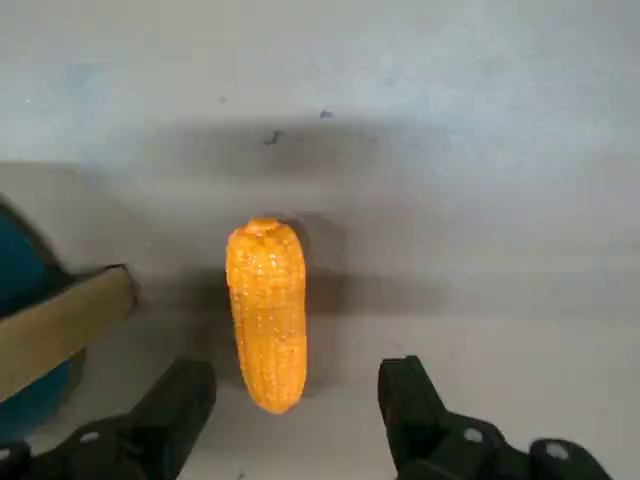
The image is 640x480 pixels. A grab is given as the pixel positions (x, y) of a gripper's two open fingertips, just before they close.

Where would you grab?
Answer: [[228, 313], [324, 318]]

